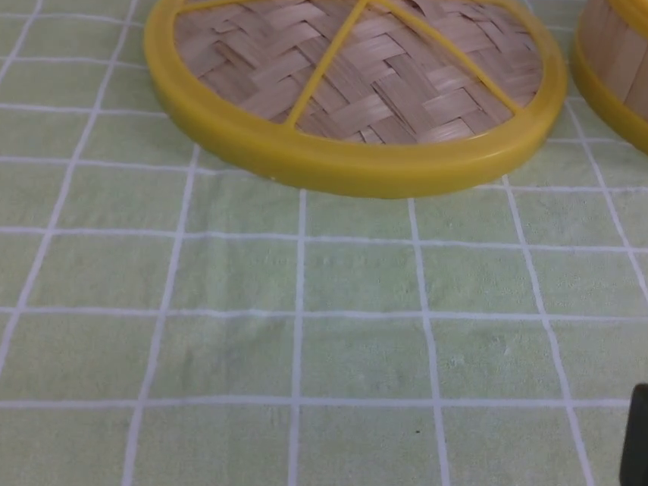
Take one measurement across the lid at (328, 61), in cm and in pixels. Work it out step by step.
Physical size: about 18.6 cm
Endpoints: (184, 61), (541, 61)
Apparent size = 541 - 184 = 357 px
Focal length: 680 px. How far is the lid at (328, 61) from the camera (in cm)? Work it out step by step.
Depth = focal length * physical size / apparent size = 680 * 18.6 / 357 = 35.4 cm
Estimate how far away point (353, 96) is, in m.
0.321
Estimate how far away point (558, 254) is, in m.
0.296
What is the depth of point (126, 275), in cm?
25.4
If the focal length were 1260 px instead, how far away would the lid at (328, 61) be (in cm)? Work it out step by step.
Depth = focal length * physical size / apparent size = 1260 * 18.6 / 357 = 65.6 cm
